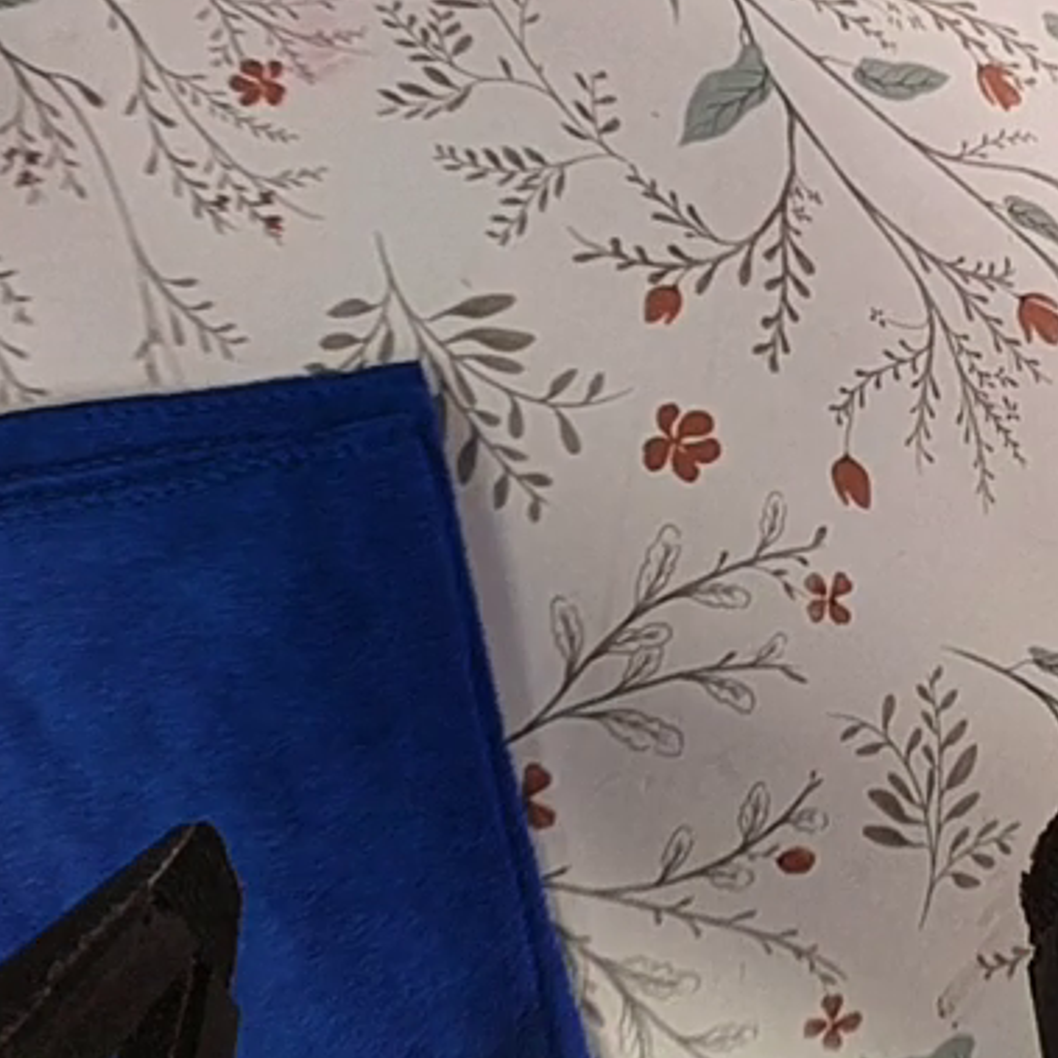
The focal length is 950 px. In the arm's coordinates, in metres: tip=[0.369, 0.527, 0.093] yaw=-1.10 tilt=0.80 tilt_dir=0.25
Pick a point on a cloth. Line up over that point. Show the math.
Cloth: at (73, 632)
Spot straight below the gripper: (539, 813)
Error right in the image ≈ -0.089 m
Error up in the image ≈ 0.031 m
Image right, in the arm's axes = (cos(yaw), sin(yaw)) = (cos(-1.10), sin(-1.10)) = (0.454, -0.891)
Image up, in the arm's axes = (-sin(yaw), cos(yaw)) = (0.891, 0.454)
Move = error right × image right + error up × image up = -0.089 × (0.454, -0.891) + 0.031 × (0.891, 0.454) = (-0.013, 0.093) m
New position = tip + move = (0.369, 0.527) + (-0.013, 0.093) = (0.356, 0.620) m
Distance to move = √((-0.013)² + 0.093²) = 0.094 m
Lined up before moving (within 0.02 m)? 0.094 ≥ 0.02, so no
